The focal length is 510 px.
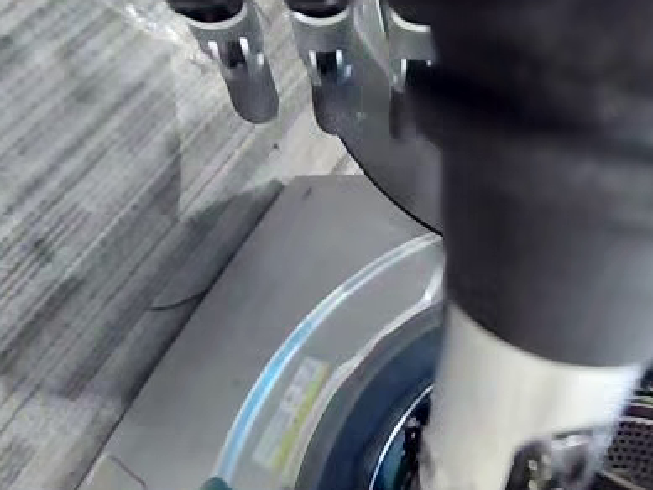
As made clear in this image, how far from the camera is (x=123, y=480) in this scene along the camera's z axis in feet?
1.70

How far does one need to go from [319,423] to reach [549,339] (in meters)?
0.37

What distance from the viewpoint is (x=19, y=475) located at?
0.53 m

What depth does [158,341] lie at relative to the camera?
1.968 ft

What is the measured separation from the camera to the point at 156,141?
1.890 feet

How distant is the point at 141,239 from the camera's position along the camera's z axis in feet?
1.90

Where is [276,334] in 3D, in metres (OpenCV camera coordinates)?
(-0.046, 0.083, 0.496)

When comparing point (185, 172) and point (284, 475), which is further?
point (185, 172)

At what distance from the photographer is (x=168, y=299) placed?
60.3 cm

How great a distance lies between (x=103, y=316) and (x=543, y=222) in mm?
565

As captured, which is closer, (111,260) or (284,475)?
(284,475)

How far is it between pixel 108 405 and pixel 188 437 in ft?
0.42

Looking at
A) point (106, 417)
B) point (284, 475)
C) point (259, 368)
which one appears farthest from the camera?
point (106, 417)

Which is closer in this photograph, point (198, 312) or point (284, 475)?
point (284, 475)

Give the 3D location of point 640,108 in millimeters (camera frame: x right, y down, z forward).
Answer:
(32, -14, 47)

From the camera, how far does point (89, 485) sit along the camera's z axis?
1.796 feet

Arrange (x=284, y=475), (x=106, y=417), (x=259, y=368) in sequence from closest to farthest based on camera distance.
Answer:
(x=284, y=475) → (x=259, y=368) → (x=106, y=417)

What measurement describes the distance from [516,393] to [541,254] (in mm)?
28

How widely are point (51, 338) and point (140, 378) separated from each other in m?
0.10

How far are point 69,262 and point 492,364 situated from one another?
21.00 inches

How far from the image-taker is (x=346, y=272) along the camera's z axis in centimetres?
48.7

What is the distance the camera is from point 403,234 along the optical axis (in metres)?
0.47

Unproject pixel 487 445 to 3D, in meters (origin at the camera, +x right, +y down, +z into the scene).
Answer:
(0.029, 0.036, 0.091)
